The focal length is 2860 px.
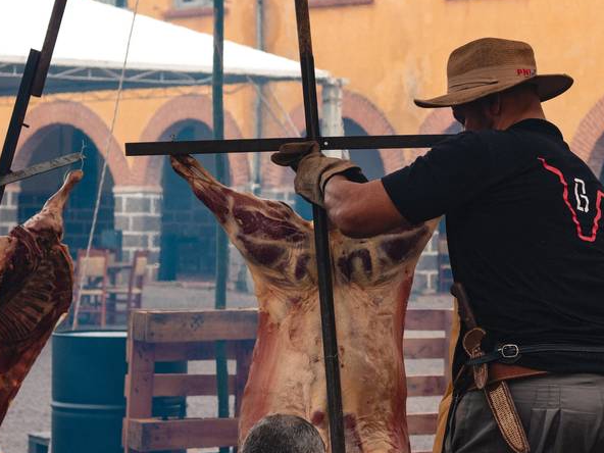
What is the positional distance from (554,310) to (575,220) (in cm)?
25

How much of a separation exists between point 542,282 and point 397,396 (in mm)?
1388

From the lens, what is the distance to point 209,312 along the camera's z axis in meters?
13.1

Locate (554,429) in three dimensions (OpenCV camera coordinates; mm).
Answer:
(595, 477, 6728)

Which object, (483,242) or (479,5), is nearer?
(483,242)

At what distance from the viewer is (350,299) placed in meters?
8.03

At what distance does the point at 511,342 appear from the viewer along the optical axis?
6808 mm

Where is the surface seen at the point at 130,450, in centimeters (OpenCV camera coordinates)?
(-78, 102, 1305)

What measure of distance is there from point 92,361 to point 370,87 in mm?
29657

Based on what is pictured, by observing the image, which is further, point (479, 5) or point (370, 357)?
point (479, 5)

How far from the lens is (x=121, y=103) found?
48150 millimetres

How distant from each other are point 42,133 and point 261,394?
1652 inches

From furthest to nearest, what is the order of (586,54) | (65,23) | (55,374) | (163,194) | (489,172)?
1. (163,194)
2. (586,54)
3. (65,23)
4. (55,374)
5. (489,172)

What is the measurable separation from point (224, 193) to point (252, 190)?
37098mm

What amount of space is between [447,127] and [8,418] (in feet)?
68.5

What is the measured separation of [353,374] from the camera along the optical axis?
7.96 metres

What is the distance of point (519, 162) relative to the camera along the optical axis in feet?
22.2

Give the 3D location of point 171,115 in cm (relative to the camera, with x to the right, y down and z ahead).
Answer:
(-212, -180, 4660)

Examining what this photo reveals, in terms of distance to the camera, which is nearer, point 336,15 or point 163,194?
point 336,15

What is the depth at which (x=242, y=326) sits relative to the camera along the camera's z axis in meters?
13.4

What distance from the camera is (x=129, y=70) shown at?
29.2 m

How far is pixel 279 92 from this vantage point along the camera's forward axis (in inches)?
1744

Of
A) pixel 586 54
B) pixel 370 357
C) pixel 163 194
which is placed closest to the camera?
pixel 370 357
